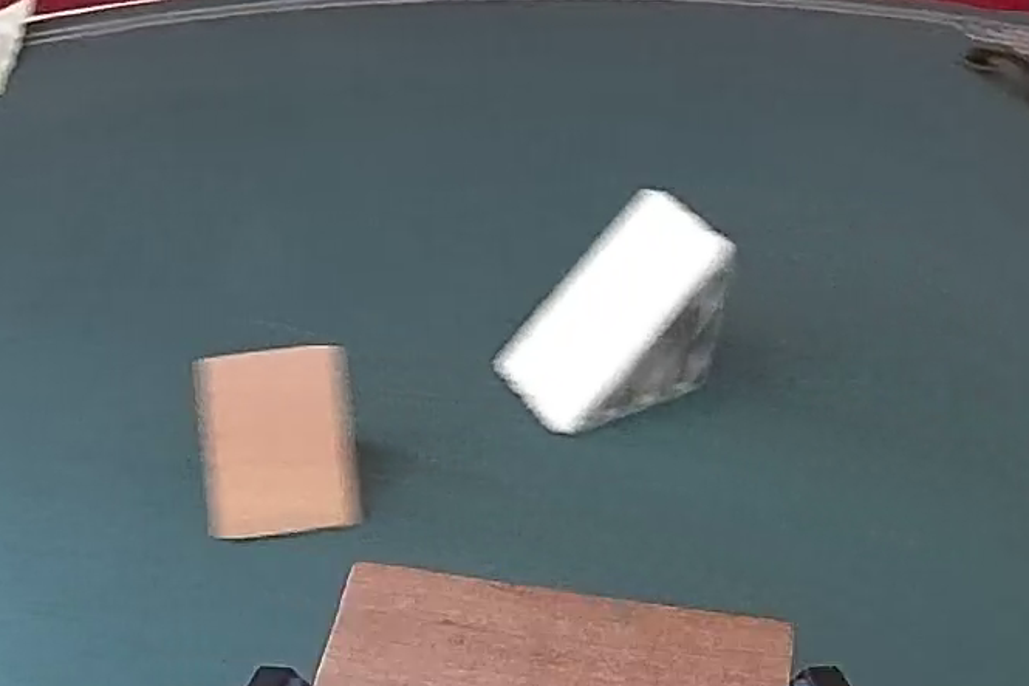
If the white wedge is struck on the side facing toward the light wooden block at pixel column 277, row 442, which way does it get knocked from the camera's view, left or right? Return JSON.
Answer:
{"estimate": "right"}
Rotate this image 180 degrees: would the white wedge then appear lower than the light wooden block at pixel column 277, row 442? Return JSON.
Answer:
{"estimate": "yes"}
In image terms, which way, right or left, should the gripper shift to go from the light wooden block at pixel column 277, row 442 over to the white wedge? Return JSON.
Answer:
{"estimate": "right"}
